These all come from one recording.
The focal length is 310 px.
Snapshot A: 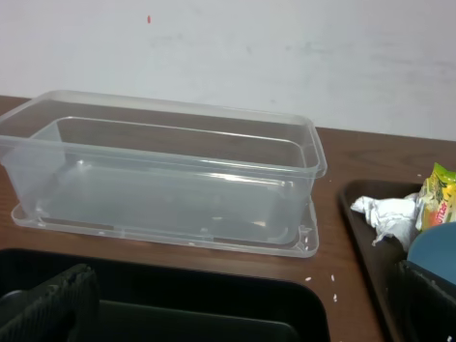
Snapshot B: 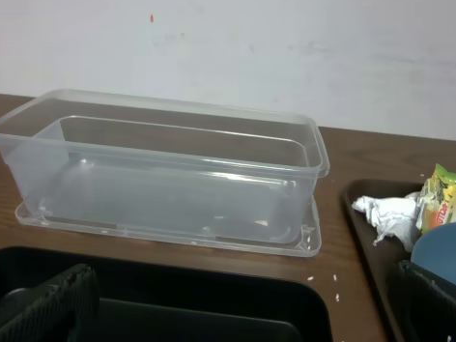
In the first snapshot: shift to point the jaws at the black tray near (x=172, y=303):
Left 5.6 cm / down 14.1 cm
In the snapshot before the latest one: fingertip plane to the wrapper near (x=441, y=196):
22.9 cm
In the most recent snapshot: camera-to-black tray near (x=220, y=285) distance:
24.8 cm
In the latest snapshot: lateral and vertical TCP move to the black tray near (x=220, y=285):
Left 1.5 cm / down 12.0 cm
